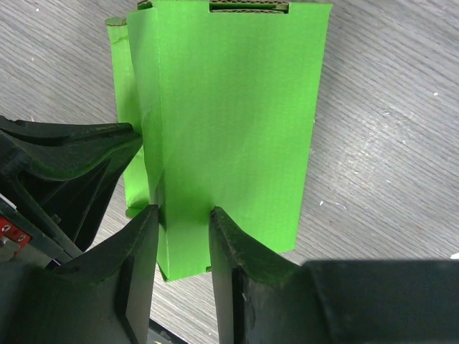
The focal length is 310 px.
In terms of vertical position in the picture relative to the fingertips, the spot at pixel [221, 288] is further down.
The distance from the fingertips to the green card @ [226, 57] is 7.3 centimetres.
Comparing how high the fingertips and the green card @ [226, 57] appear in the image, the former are lower.
